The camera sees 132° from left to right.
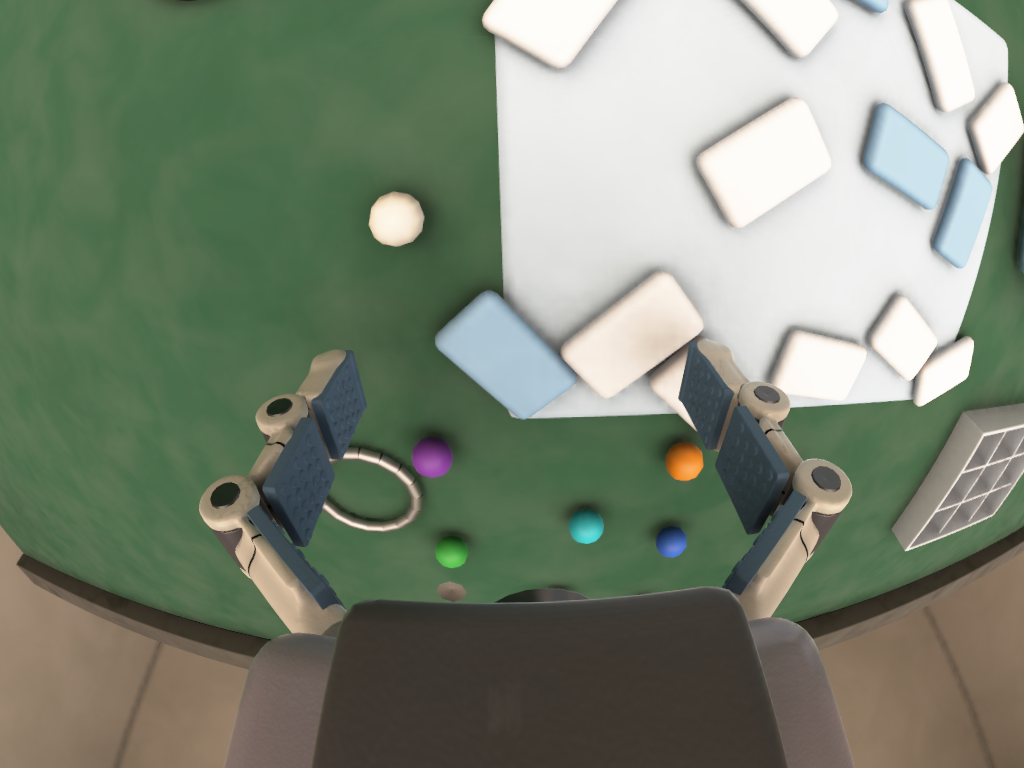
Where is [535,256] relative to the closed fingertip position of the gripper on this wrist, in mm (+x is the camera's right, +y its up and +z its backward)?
(5, 39, -6)

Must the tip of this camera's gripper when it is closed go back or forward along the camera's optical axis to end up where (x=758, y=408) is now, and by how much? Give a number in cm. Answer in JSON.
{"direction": "back", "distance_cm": 3.8}

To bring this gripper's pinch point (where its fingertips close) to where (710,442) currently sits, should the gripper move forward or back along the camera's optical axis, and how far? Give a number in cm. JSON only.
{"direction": "back", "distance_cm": 2.0}

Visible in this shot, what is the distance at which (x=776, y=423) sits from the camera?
100 mm

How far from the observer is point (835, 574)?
0.286 metres

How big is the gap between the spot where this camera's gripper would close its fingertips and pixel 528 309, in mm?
28

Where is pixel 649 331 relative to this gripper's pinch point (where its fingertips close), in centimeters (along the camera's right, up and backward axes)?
(4.5, 1.5, -1.1)

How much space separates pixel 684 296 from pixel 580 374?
4.8 cm

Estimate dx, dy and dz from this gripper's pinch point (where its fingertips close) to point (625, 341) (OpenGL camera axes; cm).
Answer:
(3.7, 1.1, -1.4)

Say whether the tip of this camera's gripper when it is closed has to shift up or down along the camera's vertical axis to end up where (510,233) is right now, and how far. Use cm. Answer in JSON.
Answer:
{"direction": "up", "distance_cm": 4.6}

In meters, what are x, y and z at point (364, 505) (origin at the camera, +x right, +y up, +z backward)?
(-0.077, -0.064, -0.218)

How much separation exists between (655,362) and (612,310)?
27 millimetres

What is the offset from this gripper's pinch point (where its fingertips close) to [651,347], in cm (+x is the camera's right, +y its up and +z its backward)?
(4.7, 1.0, -1.5)

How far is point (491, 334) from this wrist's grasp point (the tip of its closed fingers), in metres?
0.021

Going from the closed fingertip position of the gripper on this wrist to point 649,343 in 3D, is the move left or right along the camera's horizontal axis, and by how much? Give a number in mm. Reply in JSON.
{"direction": "right", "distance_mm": 46}

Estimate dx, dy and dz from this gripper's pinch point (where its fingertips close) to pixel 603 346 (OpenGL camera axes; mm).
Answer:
(29, 10, -15)

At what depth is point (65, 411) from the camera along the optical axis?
187mm

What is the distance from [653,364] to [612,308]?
0.089ft

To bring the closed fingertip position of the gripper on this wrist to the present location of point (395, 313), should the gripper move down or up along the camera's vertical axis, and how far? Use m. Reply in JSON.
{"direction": "up", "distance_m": 0.022}

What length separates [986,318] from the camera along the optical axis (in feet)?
0.500
